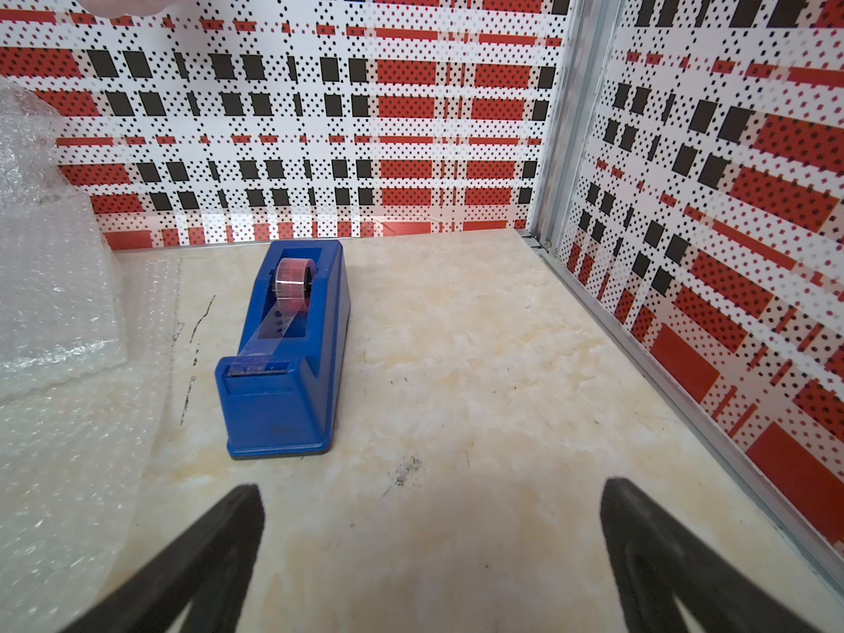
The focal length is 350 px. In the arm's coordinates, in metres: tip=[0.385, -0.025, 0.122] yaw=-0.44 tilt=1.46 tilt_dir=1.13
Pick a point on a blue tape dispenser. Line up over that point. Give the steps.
Blue tape dispenser: at (278, 383)
Going straight down, the gripper lands: below the image
Offset right in the image ≈ -0.083 m
Offset up in the image ≈ 0.091 m
Image right, in the arm's axes = (cos(yaw), sin(yaw)) = (cos(-0.44), sin(-0.44)) = (0.905, -0.426)
Image up, in the arm's axes = (-sin(yaw), cos(yaw)) = (0.426, 0.905)
Move = offset right * image right + offset up * image up = -0.083 * (0.905, -0.426) + 0.091 * (0.426, 0.905) = (-0.036, 0.118) m
Goal = tip + move = (0.385, -0.025) + (-0.036, 0.118) = (0.349, 0.093) m
Distance to move = sqrt((-0.036)^2 + 0.118^2) = 0.123 m
Already lined up (within 0.02 m)? 0.123 >= 0.02, so no
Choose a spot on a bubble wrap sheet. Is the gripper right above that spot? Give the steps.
Bubble wrap sheet: at (18, 295)
Going straight down, the gripper lands: below the image
Offset right in the image ≈ -0.311 m
Offset up in the image ≈ 0.176 m
Image right, in the arm's axes = (cos(yaw), sin(yaw)) = (cos(-0.44), sin(-0.44)) = (0.905, -0.426)
Image up, in the arm's axes = (-sin(yaw), cos(yaw)) = (0.426, 0.905)
Move = offset right * image right + offset up * image up = -0.311 * (0.905, -0.426) + 0.176 * (0.426, 0.905) = (-0.206, 0.292) m
Goal = tip + move = (0.385, -0.025) + (-0.206, 0.292) = (0.179, 0.267) m
Distance to move = sqrt((-0.206)^2 + 0.292^2) = 0.357 m
Lined up (within 0.02 m)? 0.357 >= 0.02, so no
